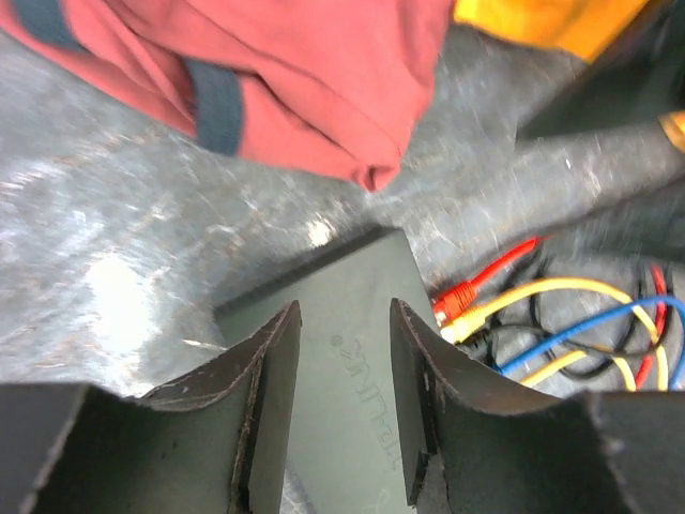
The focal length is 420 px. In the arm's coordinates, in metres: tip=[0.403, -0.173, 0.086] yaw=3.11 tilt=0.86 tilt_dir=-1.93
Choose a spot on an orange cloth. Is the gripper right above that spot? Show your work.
Orange cloth: pixel (581, 27)
Where the gripper would land: (308, 291)
Gap right in the image ≈ 0.170 m
Gap up in the image ≈ 0.146 m
Image right, in the arm's axes = (cos(yaw), sin(yaw)) = (cos(3.11), sin(3.11)) = (-1.000, 0.032)
Image up, in the arm's axes = (-sin(yaw), cos(yaw)) = (-0.032, -1.000)
Move = gap right × image right + gap up × image up = 0.170 × (-1.000, 0.032) + 0.146 × (-0.032, -1.000) = (-0.175, -0.141) m
Target = tip + move = (0.403, -0.173) + (-0.175, -0.141) = (0.228, -0.314) m
Length of the move = √((-0.175)² + (-0.141)²) = 0.225 m
Lined up (within 0.02 m)? 0.225 ≥ 0.02, so no
